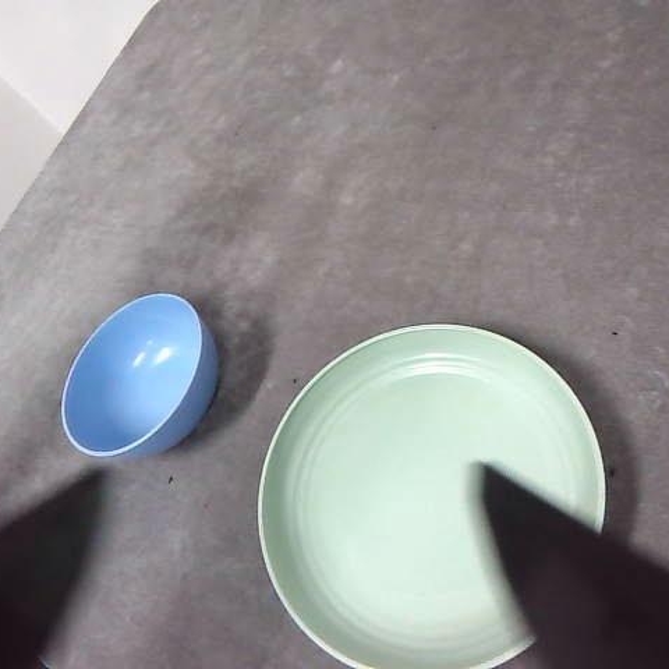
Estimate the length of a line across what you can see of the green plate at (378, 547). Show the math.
True size ≈ 19.2 cm
Edge pixels: (259, 496), (604, 496)
Size in pixels = 604 − 259 = 345 px
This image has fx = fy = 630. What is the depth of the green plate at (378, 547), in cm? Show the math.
Distance = focal length × true size / size in pixels = 630 × 19.2 / 345 = 35.1 cm
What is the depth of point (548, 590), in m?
0.090
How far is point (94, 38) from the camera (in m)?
1.053
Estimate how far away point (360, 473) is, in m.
0.388
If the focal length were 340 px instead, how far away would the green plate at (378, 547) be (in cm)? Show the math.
Distance = focal length × true size / size in pixels = 340 × 19.2 / 345 = 18.9 cm
